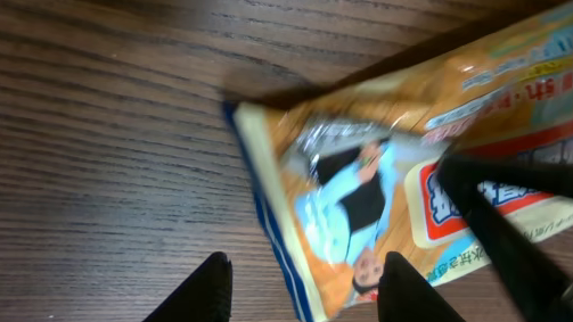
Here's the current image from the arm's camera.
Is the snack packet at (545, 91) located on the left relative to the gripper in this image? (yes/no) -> no
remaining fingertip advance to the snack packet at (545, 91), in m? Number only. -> 0.082
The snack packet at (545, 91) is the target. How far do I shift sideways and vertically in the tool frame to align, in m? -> 0.107 to the right; 0.022 up
